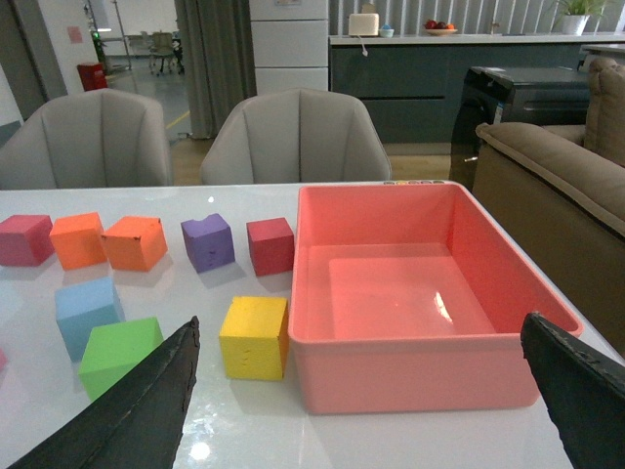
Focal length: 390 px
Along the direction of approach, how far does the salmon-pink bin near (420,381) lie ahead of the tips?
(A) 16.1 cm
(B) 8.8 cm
A

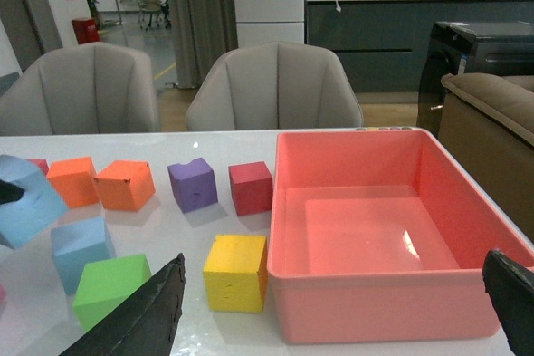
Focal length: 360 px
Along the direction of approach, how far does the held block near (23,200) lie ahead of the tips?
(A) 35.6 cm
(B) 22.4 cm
B

